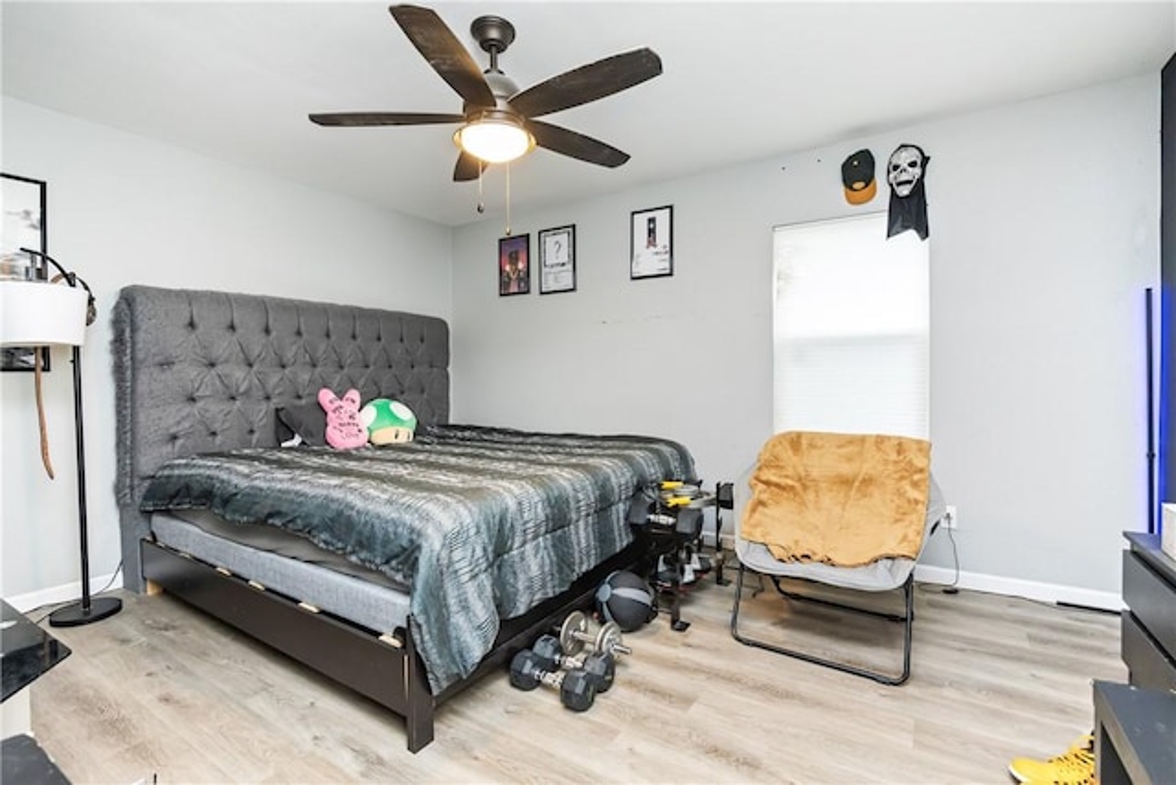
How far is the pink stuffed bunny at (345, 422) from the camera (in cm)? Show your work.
Endpoints: (330, 389), (341, 449)
Physical span ≈ 35.1 cm
Apparent span = √((341 - 330)² + (449 - 389)²) = 61 px
Focal length ≈ 560 px
Distance from the camera = focal length × physical span / apparent span = 560 × 35.1 / 61 = 322.2 cm
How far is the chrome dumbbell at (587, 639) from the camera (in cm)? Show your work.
Endpoints: (558, 635), (622, 633)
Physical span ≈ 22.5 cm
Apparent span = √((622 - 558)² + (635 - 633)²) = 64 px
Distance from the camera = focal length × physical span / apparent span = 560 × 22.5 / 64 = 196.9 cm
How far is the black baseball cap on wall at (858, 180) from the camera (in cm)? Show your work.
Endpoints: (857, 150), (859, 205)
Physical span ≈ 28.6 cm
Apparent span = √((859 - 857)² + (205 - 150)²) = 55 px
Distance from the camera = focal length × physical span / apparent span = 560 × 28.6 / 55 = 291.2 cm
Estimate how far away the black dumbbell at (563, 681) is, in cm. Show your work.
Endpoints: (510, 663), (595, 697)
Physical span ≈ 29.8 cm
Apparent span = √((595 - 510)² + (697 - 663)²) = 92 px
Distance from the camera = focal length × physical span / apparent span = 560 × 29.8 / 92 = 181.4 cm
